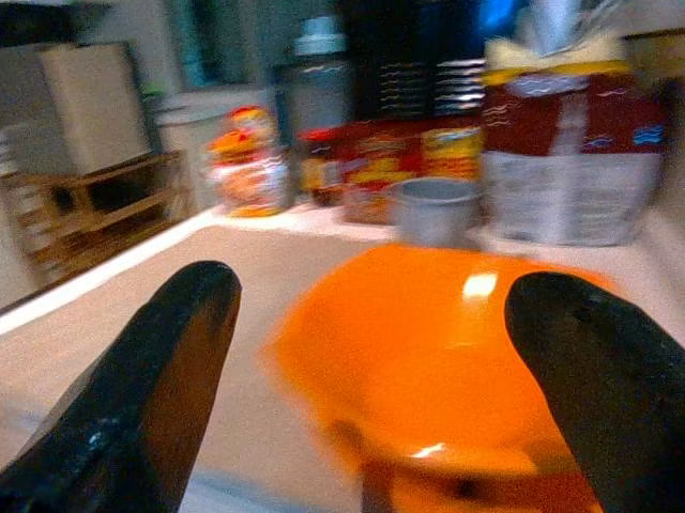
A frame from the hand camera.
Camera-wise, the spot at 539,306 or the spot at 577,35, which is closer?
Answer: spot at 539,306
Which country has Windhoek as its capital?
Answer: Namibia
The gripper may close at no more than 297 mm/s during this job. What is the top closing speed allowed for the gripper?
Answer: 297 mm/s
With the spot at 295,319 as zero, what's the depth of the spot at 531,50 (centimetres)?
Answer: 33.1
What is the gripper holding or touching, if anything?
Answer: A shiny orange object, it seems
The spot at 599,37 or the grey cup at 432,208, farther from camera?
Answer: spot at 599,37
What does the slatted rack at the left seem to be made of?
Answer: Wood
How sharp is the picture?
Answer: It is blurry, with most of the scene out of focus or smeared by motion.
Which is more close to camera, the spot at 221,294 or the spot at 451,75?
Answer: spot at 221,294
